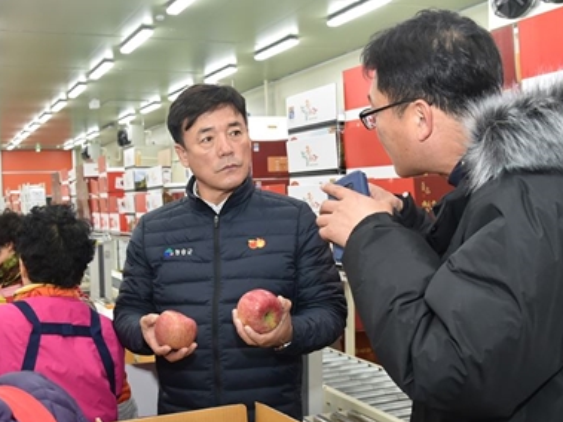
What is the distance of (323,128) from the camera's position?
5.58m

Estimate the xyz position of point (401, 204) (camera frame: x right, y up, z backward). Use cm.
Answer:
(29, 1, -160)

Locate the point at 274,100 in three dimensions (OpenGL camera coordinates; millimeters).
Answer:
(-230, 2876, -16971)

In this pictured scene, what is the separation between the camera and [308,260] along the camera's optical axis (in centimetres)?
217

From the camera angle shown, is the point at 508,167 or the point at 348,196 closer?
the point at 508,167

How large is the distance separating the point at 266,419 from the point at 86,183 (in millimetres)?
11758

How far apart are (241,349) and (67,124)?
67.8 ft

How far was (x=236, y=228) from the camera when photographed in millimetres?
2116

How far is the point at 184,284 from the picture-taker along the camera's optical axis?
6.79ft

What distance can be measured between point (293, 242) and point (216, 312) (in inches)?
13.9

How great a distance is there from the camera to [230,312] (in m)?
2.03

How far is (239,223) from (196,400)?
0.60 m

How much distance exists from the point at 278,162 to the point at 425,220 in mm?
6310

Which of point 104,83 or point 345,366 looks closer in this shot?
point 345,366

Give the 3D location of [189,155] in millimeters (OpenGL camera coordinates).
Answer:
(-320, 192, -2193)

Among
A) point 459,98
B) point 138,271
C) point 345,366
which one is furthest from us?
point 345,366

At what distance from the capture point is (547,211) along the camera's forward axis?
103 cm

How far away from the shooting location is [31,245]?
7.16ft

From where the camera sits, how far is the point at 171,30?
36.4ft

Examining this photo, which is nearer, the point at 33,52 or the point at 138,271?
the point at 138,271

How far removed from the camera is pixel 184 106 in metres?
2.20

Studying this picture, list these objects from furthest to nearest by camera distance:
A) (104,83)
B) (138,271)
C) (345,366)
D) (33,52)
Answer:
(104,83) → (33,52) → (345,366) → (138,271)

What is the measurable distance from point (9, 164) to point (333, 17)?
21586 mm
